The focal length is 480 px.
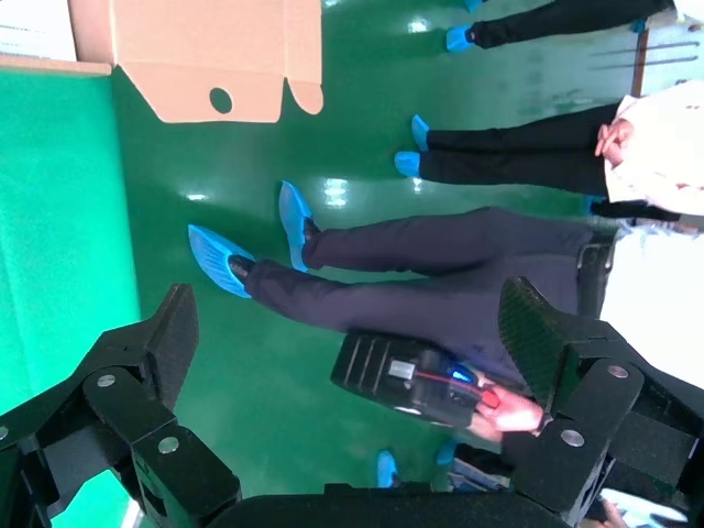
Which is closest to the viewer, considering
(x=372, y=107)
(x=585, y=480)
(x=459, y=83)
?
(x=585, y=480)

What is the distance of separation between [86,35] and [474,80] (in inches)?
75.65

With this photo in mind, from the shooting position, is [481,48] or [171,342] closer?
[171,342]

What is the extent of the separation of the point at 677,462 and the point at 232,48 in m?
0.429

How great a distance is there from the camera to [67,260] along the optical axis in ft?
1.264

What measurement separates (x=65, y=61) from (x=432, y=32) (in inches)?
63.57

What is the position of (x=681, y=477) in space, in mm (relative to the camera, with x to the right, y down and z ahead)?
(65, 43, 99)

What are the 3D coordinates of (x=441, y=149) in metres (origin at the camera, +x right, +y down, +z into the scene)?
(0.312, -0.405, 1.722)

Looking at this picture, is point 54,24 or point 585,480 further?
point 54,24

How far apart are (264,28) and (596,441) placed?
0.449m

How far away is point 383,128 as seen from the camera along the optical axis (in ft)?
5.012

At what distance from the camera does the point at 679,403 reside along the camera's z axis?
97 mm

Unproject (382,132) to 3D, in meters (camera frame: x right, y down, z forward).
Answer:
(0.092, -0.415, 1.528)

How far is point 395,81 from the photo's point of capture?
5.130ft

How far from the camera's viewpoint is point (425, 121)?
1761mm

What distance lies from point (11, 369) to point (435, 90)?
1713 mm

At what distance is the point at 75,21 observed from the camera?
36.4 centimetres

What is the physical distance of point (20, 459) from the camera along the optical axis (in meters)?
0.076

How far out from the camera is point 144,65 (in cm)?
36.5

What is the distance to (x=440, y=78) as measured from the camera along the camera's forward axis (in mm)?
1821

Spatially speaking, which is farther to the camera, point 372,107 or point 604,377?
point 372,107

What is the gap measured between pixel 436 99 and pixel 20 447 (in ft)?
6.220

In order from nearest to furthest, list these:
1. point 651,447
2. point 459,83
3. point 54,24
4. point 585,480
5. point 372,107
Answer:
point 585,480
point 651,447
point 54,24
point 372,107
point 459,83
